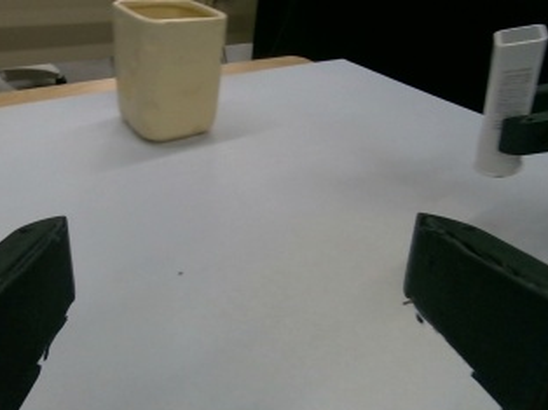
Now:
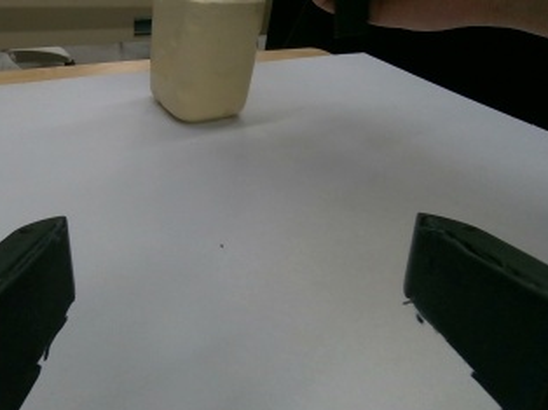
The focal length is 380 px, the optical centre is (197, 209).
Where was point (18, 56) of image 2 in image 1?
[8, 75]
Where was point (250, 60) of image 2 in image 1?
[215, 76]
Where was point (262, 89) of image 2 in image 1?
[236, 102]
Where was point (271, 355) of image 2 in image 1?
[225, 392]
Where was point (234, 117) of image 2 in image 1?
[205, 134]
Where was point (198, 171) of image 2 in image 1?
[163, 193]
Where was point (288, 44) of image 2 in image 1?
[275, 51]
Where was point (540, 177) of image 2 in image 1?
[519, 180]
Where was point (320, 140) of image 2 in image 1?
[292, 153]
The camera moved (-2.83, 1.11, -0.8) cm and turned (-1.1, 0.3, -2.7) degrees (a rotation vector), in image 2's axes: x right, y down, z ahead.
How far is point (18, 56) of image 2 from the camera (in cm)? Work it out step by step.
In image 1: (8, 75)
Lens distortion: small
Corrected for the turn = (8, 75) rotated by (1.1, -0.3, 2.7) degrees = (11, 57)
Parallax in x = 11 - 18 = -7 px, too small to triangulate
Estimated depth ≈ 177.3 cm
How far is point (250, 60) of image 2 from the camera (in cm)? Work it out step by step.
In image 1: (215, 76)
Lens distortion: small
Corrected for the turn = (215, 76) rotated by (1.1, -0.3, 2.7) degrees = (220, 69)
Parallax in x = 220 - 250 = -30 px
Pixels from centre = 220 - 197 = 23 px
Depth = (focal length · move right - pixels from centre · move ahead) / parallax = (380 · (-2.83) - 23 · (-0.8)) / (-30) = (-1075.4 - (-18.4)) / (-30) = -1057 / (-30) = 35.2 cm
